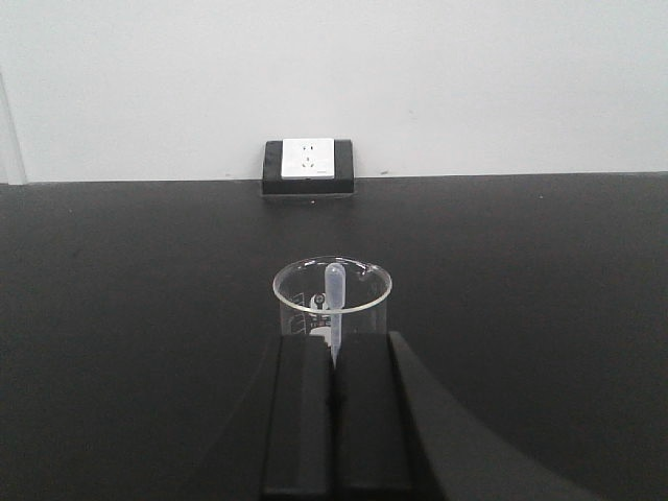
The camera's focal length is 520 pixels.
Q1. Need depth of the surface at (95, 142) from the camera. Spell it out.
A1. eighty-eight centimetres

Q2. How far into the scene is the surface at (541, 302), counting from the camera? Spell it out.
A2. forty-nine centimetres

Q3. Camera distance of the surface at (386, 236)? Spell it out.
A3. sixty-five centimetres

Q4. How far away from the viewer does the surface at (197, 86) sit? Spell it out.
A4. eighty-five centimetres

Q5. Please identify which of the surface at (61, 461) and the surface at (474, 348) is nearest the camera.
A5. the surface at (61, 461)

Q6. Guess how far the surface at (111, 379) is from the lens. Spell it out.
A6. forty centimetres

